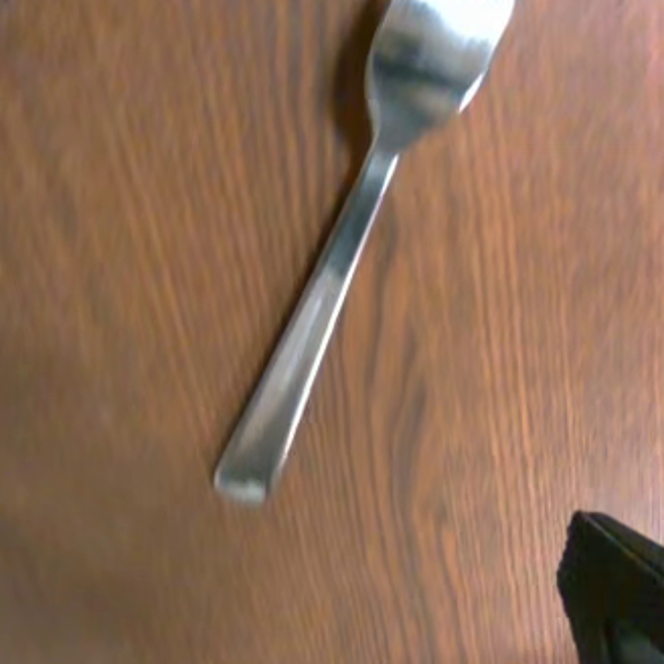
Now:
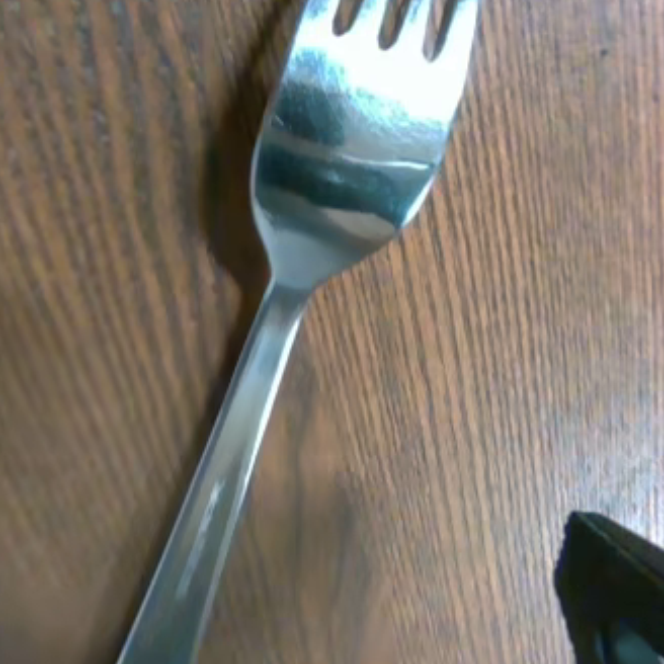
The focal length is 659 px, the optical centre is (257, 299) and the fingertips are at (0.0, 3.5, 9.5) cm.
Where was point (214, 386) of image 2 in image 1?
[325, 227]
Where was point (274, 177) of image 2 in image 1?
[382, 63]
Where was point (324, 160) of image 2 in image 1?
[417, 52]
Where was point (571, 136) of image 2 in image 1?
[596, 57]
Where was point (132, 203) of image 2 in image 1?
[285, 87]
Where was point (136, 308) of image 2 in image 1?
[279, 164]
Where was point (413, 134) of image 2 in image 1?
[476, 37]
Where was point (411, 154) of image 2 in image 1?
[473, 55]
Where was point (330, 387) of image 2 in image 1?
[409, 235]
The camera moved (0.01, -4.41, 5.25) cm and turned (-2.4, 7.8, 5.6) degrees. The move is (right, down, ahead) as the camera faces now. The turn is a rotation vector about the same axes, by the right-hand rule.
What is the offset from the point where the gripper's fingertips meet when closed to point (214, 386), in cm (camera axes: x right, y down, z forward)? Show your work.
In image 1: (325, 227)
Lens distortion: small
Corrected for the turn = (325, 227) rotated by (2.4, -7.8, -5.6) degrees = (227, 197)
Parallax in y = 197 − 386 = -189 px
Pixels from centre = 197 − 299 = -102 px
Depth = (focal length × move down − pixels from centre × move ahead) / parallax = (659 × (-4.41) − (-102) × 5.25) / (-189) = (-2906.19 − (-535.5)) / (-189) = -2370.69 / (-189) = 12.5 cm
Right of the camera = (x − centre x) × depth / focal length = (214 − 257) × 12.5 / 659 = -0.8 cm
Down from the camera = (y − centre y) × depth / focal length = (386 − 299) × 12.5 / 659 = 1.7 cm
From the fingertips = (right, down, depth) − fingertips = (-0.8, 1.7, 12.5) − (0.0, 3.5, 9.5) = (-0.8, -1.8, 3.0) cm
Would closing now pinch that exact spot? no
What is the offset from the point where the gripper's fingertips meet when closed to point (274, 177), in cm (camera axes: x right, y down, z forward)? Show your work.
In image 1: (382, 63)
Lens distortion: small
Corrected for the turn = (382, 63) rotated by (2.4, -7.8, -5.6) degrees = (267, 28)
Parallax in y = 28 − 177 = -149 px
Pixels from centre = 28 − 299 = -271 px
Depth = (focal length × move down − pixels from centre × move ahead) / parallax = (659 × (-4.41) − (-271) × 5.25) / (-149) = (-2906.19 − (-1422.75)) / (-149) = -1483.44 / (-149) = 10.0 cm
Right of the camera = (x − centre x) × depth / focal length = (274 − 257) × 10.0 / 659 = 0.3 cm
Down from the camera = (y − centre y) × depth / focal length = (177 − 299) × 10.0 / 659 = -1.9 cm
From the fingertips = (right, down, depth) − fingertips = (0.3, -1.9, 10.0) − (0.0, 3.5, 9.5) = (0.3, -5.4, 0.5) cm
Would closing now pinch that exact spot? no
